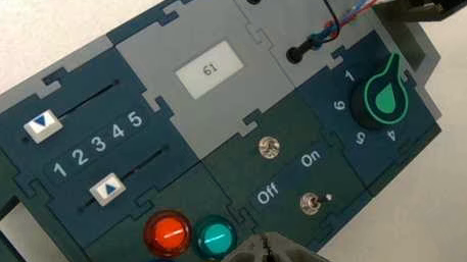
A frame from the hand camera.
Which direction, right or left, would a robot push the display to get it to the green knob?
Right.
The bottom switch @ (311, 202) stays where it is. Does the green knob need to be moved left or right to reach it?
Left.
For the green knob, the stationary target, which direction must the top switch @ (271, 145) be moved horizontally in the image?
Right.
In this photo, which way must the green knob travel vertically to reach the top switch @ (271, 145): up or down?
Down.
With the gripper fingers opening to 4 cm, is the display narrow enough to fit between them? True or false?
True.
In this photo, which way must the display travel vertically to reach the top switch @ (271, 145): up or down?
Down.
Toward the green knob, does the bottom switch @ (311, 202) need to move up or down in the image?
Up.
